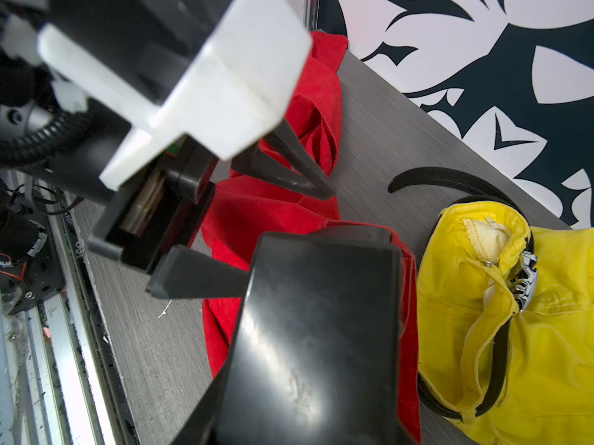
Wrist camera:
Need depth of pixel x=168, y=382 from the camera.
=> 0.314 m.
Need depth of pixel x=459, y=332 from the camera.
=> 0.325 m.
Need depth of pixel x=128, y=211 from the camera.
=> 0.111 m.
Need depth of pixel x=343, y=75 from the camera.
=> 0.623 m.
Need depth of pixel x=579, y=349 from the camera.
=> 0.276 m.
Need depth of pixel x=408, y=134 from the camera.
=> 0.529 m.
